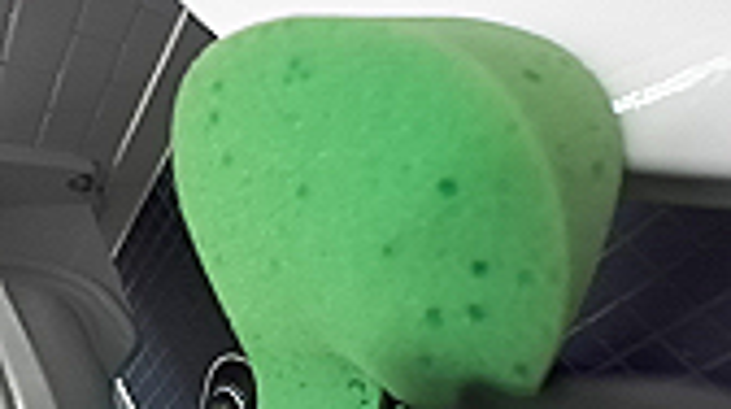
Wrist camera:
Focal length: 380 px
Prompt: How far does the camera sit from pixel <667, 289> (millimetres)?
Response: 445 millimetres or so.

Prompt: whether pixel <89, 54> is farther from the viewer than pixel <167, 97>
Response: No

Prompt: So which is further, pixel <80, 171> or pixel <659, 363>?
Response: That's pixel <80, 171>.

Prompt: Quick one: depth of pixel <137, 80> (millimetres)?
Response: Depth: 687 millimetres.

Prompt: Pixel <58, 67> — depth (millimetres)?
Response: Approximately 593 millimetres.

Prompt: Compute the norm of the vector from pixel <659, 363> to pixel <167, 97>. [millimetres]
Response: approx 890 millimetres

